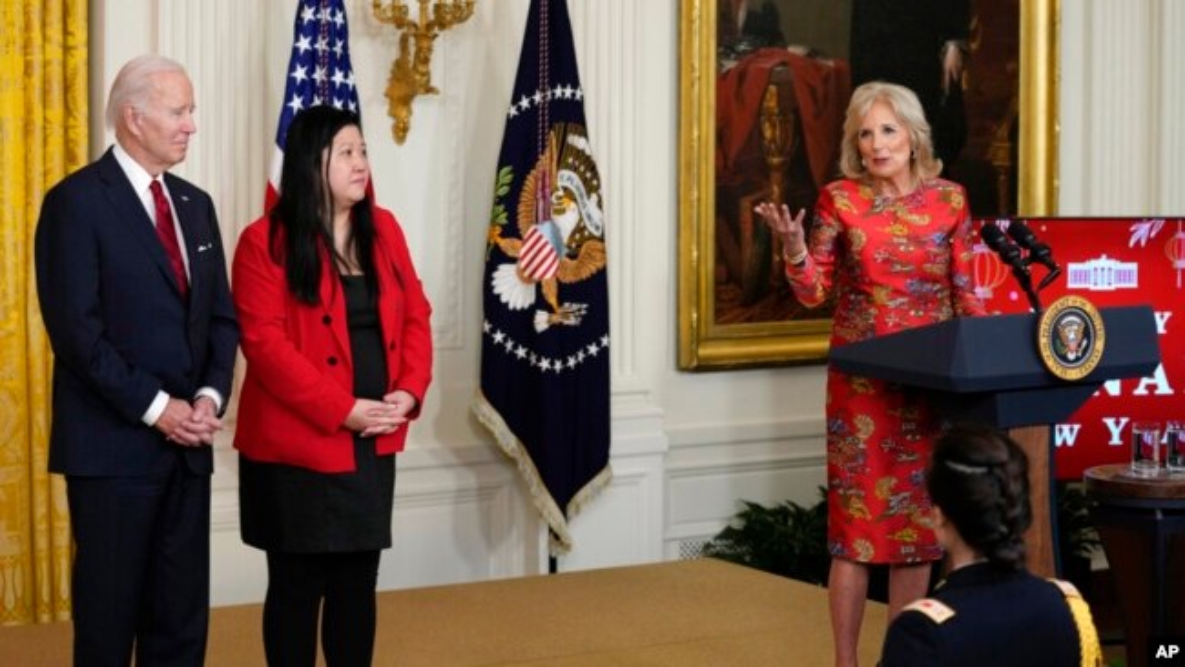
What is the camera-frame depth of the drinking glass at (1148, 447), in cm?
597.7
